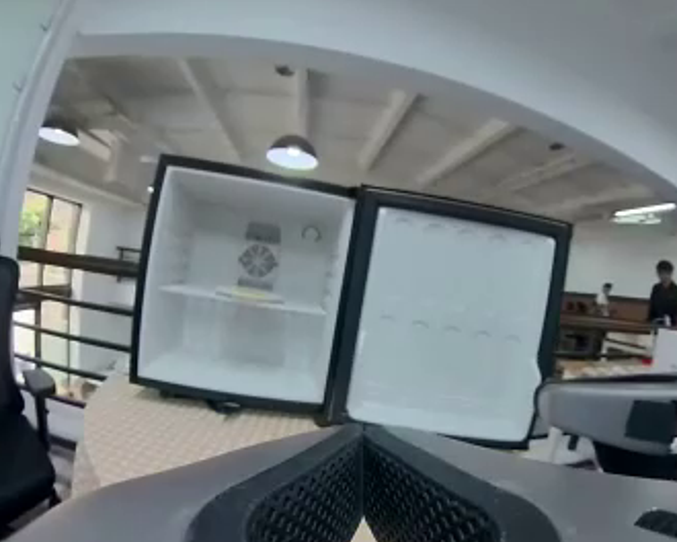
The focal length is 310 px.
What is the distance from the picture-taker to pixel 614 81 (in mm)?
1513

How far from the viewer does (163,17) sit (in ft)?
4.159

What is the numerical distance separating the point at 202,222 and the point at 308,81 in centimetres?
274.3

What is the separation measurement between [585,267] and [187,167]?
502.4 cm

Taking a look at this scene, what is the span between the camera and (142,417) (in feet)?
1.625

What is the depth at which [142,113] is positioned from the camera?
3387 millimetres

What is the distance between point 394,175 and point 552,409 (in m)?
4.602

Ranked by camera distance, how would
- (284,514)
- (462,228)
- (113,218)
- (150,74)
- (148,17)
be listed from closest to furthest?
1. (284,514)
2. (462,228)
3. (148,17)
4. (150,74)
5. (113,218)

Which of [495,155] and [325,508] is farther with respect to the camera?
[495,155]

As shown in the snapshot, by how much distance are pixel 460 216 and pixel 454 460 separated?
521 millimetres

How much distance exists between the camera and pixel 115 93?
2921mm

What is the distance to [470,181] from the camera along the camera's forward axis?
4.194m

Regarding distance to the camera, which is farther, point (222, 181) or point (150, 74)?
point (150, 74)

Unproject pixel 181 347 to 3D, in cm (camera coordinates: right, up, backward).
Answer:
(-39.3, -19.2, -72.1)

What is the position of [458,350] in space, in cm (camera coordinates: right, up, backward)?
(21.8, -14.4, -53.1)

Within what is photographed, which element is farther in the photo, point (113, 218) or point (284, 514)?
point (113, 218)

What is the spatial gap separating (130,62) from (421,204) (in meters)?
3.504

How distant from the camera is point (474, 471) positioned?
0.067 metres

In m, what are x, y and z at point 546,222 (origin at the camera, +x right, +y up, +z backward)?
(0.390, 0.092, -0.511)

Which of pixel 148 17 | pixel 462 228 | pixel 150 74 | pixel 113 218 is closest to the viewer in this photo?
pixel 462 228

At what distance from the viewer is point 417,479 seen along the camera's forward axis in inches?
2.85

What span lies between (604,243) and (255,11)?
16.463ft

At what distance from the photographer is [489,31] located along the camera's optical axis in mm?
1420
